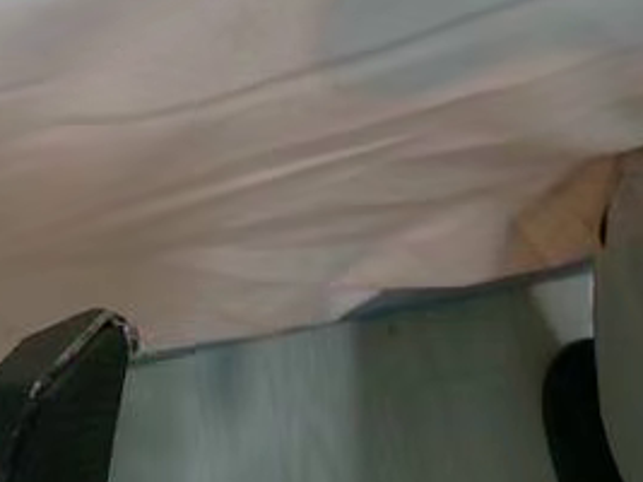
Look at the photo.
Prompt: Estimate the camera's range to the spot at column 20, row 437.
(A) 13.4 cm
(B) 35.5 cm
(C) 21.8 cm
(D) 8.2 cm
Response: D

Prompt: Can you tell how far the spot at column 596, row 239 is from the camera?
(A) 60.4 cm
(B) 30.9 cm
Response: B

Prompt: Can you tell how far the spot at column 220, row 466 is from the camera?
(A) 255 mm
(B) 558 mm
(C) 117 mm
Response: B

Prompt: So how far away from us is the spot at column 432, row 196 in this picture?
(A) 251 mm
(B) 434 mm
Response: A

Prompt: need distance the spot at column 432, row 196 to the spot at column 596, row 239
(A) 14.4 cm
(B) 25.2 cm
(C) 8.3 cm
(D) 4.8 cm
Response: C

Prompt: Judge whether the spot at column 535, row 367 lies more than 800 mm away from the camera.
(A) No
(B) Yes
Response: A

